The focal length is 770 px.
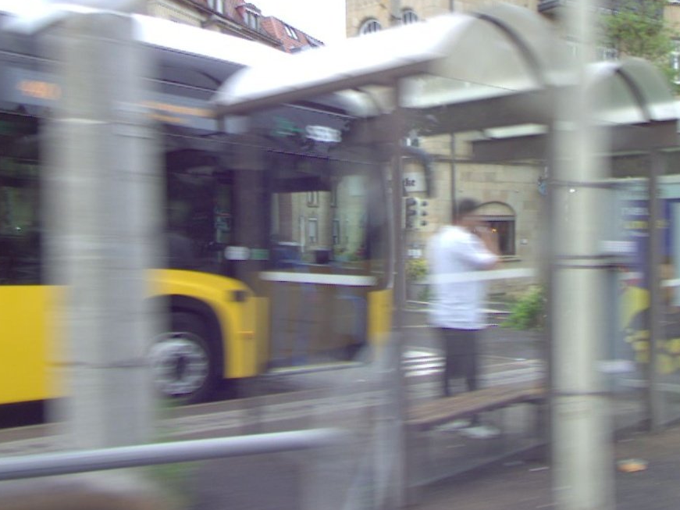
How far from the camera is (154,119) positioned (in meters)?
3.62

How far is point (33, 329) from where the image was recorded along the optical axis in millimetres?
5644

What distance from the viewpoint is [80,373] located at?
19.7ft

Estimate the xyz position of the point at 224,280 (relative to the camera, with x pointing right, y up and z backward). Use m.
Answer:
(-1.05, -0.22, -6.91)

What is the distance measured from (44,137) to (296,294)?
533cm

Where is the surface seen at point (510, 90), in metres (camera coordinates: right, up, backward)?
(1.13, 1.06, -5.20)

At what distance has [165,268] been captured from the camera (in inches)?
140

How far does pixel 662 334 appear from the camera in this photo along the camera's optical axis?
7.61 metres

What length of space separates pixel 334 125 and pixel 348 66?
3.66 meters

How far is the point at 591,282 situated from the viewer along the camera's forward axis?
294 cm

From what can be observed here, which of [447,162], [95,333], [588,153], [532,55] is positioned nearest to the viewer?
[588,153]

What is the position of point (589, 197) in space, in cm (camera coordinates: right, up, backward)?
(94, 21, -295)

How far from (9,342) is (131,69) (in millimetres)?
2863

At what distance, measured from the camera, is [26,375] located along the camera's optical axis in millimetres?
5625

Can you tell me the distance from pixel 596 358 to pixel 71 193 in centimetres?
235

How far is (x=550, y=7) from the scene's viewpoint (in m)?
2.94

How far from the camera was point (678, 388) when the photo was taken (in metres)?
7.34

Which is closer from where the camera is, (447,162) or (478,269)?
(478,269)

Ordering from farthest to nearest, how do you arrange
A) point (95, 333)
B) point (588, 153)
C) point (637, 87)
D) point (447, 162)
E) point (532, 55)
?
point (447, 162) > point (637, 87) > point (532, 55) > point (95, 333) > point (588, 153)

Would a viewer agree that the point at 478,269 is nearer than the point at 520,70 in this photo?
No

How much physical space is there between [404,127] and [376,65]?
34cm

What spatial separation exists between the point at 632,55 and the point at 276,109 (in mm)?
3115

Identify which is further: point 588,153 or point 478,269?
point 478,269
